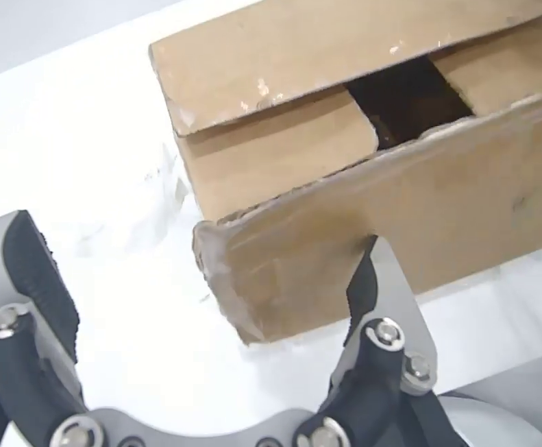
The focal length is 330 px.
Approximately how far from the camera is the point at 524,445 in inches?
22.69

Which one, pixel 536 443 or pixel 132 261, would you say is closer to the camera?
pixel 132 261

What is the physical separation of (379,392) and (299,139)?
0.553ft

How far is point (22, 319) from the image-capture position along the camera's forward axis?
0.229 ft

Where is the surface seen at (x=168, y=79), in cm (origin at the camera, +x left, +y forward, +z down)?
(7.5, 23.1, -10.7)

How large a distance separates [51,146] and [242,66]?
1.099 ft

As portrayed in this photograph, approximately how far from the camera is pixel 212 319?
0.34 meters

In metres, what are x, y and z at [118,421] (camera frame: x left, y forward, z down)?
(0.029, 0.058, 0.039)

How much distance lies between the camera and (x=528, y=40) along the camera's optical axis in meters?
0.24

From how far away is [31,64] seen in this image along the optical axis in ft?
1.48

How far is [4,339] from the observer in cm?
6.5

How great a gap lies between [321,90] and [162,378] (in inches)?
12.06

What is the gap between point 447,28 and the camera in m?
0.22

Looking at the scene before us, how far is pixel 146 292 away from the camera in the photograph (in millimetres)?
350

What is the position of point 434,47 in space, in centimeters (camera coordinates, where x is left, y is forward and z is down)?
(-9.9, 21.5, -10.7)

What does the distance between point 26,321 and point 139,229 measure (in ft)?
1.04

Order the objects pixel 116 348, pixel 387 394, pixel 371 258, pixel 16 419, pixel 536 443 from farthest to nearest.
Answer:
pixel 536 443
pixel 116 348
pixel 371 258
pixel 387 394
pixel 16 419

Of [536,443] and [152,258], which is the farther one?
[536,443]

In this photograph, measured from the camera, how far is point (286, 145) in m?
0.22

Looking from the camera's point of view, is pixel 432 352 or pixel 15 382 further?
pixel 432 352

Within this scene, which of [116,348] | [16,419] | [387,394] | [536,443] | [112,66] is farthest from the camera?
[536,443]

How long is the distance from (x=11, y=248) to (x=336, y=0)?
0.28 meters

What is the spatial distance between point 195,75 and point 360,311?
19.9 centimetres
